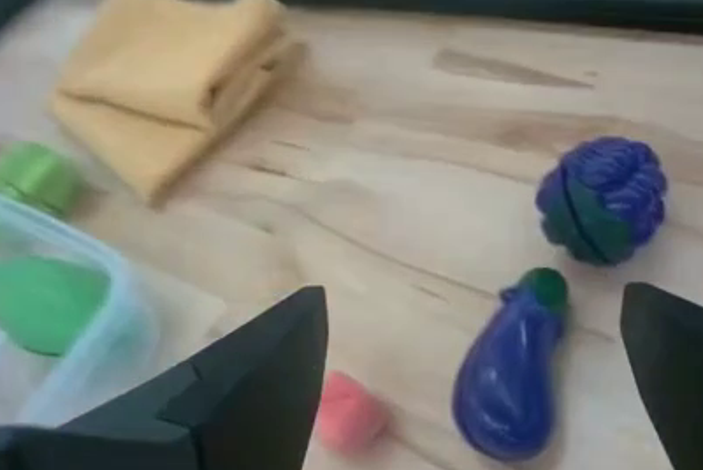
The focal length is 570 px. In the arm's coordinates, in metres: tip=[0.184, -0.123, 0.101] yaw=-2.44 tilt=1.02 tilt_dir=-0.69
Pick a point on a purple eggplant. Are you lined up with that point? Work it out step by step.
Purple eggplant: pixel (508, 374)
Where the gripper would land if lowered straight down: (543, 444)
Gap right in the image ≈ -0.008 m
Gap up in the image ≈ 0.021 m
Image right, in the arm's axes = (cos(yaw), sin(yaw)) = (cos(-2.44), sin(-2.44)) = (-0.764, -0.645)
Image up, in the arm's axes = (-sin(yaw), cos(yaw)) = (0.645, -0.764)
Move = gap right · image right + gap up · image up = -0.008 · (-0.764, -0.645) + 0.021 · (0.645, -0.764) = (0.020, -0.011) m
Goal = tip + move = (0.184, -0.123) + (0.020, -0.011) = (0.204, -0.134) m
Length of the move = √(0.020² + (-0.011)²) = 0.023 m
Lined up (within 0.02 m)? 0.023 ≥ 0.02, so no
